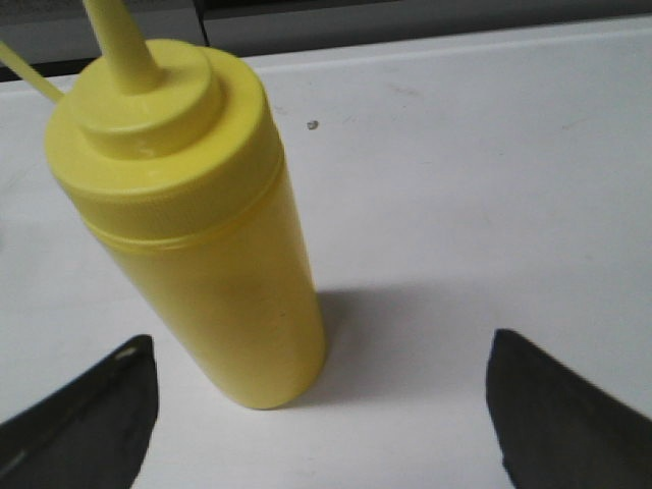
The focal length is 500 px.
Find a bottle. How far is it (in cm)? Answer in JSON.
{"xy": [164, 148], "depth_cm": 12.5}
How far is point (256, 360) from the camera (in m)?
0.202
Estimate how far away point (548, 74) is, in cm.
37.6
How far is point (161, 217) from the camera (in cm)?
12.9
